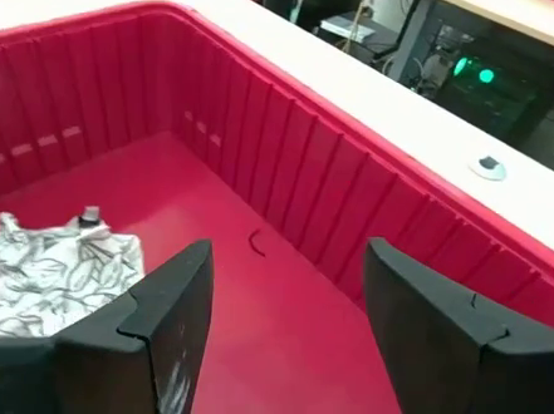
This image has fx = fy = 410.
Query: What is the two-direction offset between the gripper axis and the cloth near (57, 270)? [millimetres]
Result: 207 to the left / 169 down
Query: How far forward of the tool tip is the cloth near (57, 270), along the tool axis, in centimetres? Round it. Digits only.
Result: 27
